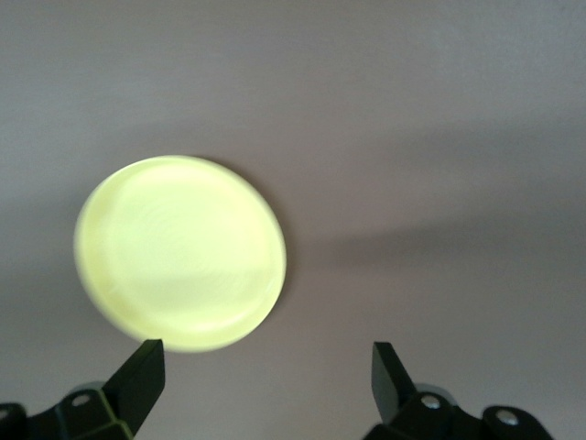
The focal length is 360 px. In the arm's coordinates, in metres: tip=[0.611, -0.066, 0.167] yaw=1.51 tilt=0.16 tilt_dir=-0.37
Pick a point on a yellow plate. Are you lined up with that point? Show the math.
Yellow plate: pixel (179, 243)
Going straight down, the gripper lands at: (289, 240)
Gap right in the picture ≈ -0.100 m
Gap up in the picture ≈ -0.002 m
Picture right, in the arm's axes = (cos(yaw), sin(yaw)) = (cos(1.51), sin(1.51)) = (0.061, 0.998)
Picture up, in the arm's axes = (-sin(yaw), cos(yaw)) = (-0.998, 0.061)
Move = gap right · picture right + gap up · picture up = -0.100 · (0.061, 0.998) + (-0.002) · (-0.998, 0.061) = (-0.004, -0.100) m
Goal = tip + move = (0.611, -0.066) + (-0.004, -0.100) = (0.607, -0.166) m
Length of the move = √((-0.004)² + (-0.100)²) = 0.100 m
Lined up (within 0.02 m)? 0.100 ≥ 0.02, so no
